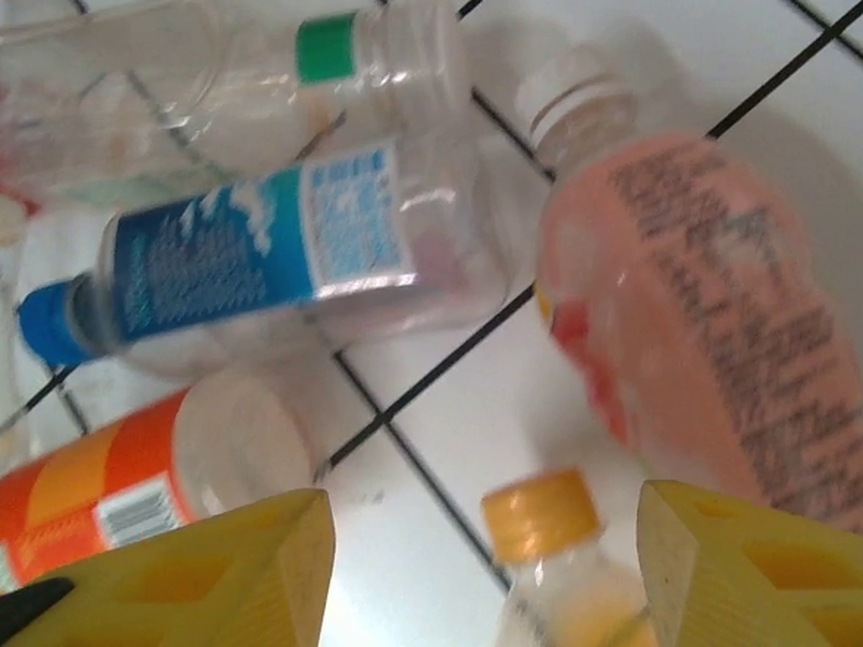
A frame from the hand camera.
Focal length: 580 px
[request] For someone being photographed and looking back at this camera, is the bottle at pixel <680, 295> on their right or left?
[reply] Left
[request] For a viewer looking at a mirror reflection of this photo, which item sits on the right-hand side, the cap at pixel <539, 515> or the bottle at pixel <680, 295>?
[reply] The cap
